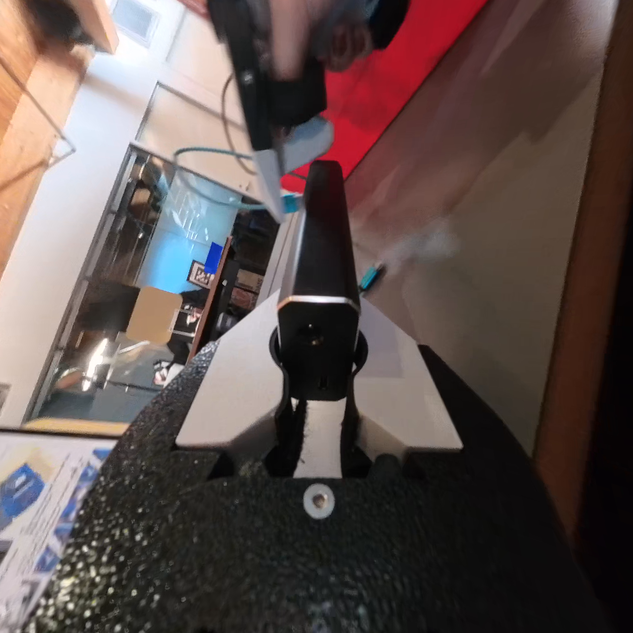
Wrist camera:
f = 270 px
estimated depth of the point at [489, 243]: 0.12 m
estimated depth of the point at [300, 538]: 0.04 m
estimated depth of the point at [599, 378]: 0.08 m
estimated depth of the point at [11, 291]: 3.04 m
estimated depth of the point at [104, 279]: 1.44 m
estimated depth of the point at [5, 125]: 2.91 m
depth to the point at [60, 354]: 3.30 m
